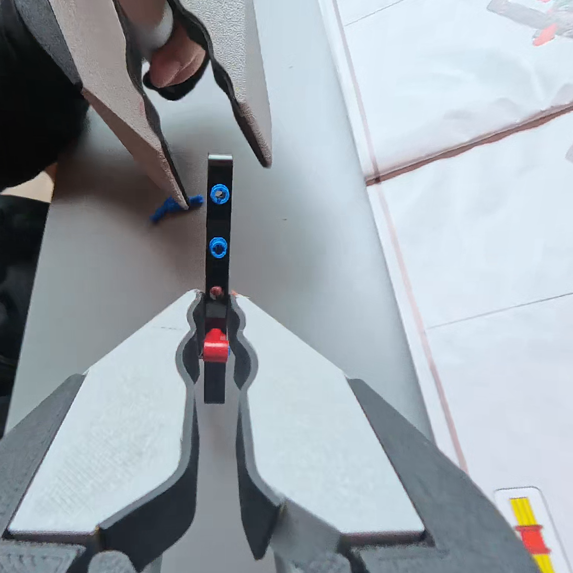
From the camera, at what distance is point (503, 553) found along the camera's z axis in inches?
2.50

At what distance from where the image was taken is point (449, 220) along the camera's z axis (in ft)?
0.669

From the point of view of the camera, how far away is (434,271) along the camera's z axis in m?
0.195

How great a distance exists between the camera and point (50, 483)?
2.42 inches

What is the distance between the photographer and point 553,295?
175 millimetres

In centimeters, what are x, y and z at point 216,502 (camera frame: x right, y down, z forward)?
(-3.2, 9.8, 17.5)

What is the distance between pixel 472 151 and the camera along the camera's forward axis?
21.8cm

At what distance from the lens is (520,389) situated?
16.2 centimetres

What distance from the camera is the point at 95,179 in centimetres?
32.6

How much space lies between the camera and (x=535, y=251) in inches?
7.29

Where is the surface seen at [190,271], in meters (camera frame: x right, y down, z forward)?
(-0.060, -0.007, 0.247)
